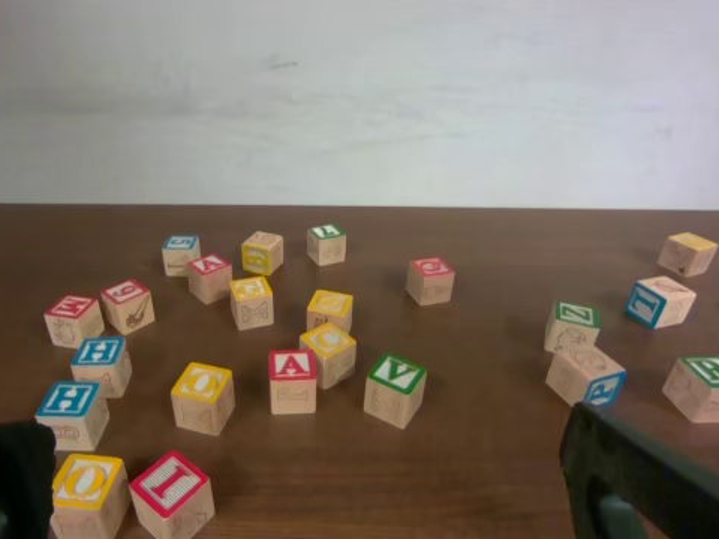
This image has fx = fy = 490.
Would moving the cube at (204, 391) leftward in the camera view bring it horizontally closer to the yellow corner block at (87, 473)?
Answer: yes
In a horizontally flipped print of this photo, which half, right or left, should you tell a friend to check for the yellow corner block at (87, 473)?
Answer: right
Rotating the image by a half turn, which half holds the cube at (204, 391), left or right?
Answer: right
